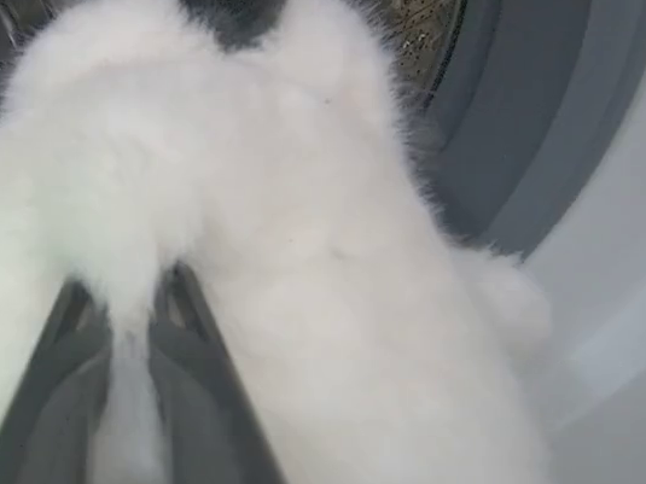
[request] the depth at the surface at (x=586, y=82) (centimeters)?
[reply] 21.3 centimeters.
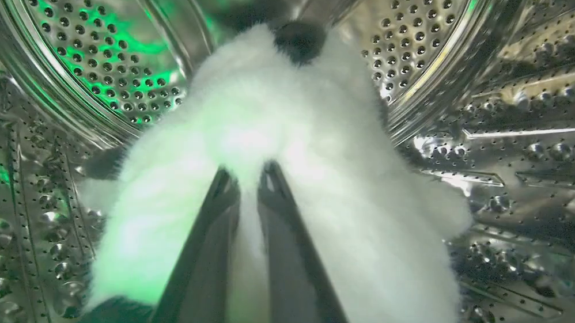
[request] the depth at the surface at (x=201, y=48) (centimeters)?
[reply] 28.9 centimeters.
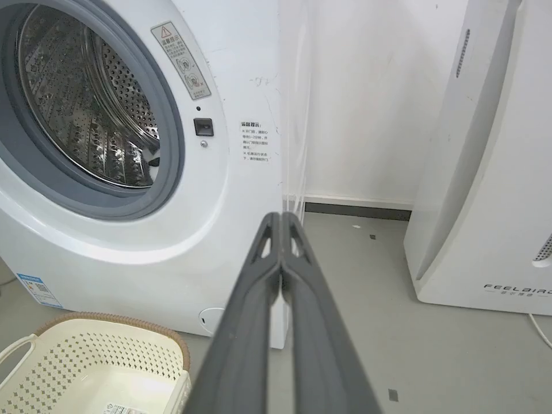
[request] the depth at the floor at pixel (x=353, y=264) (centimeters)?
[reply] 79.1 centimeters.
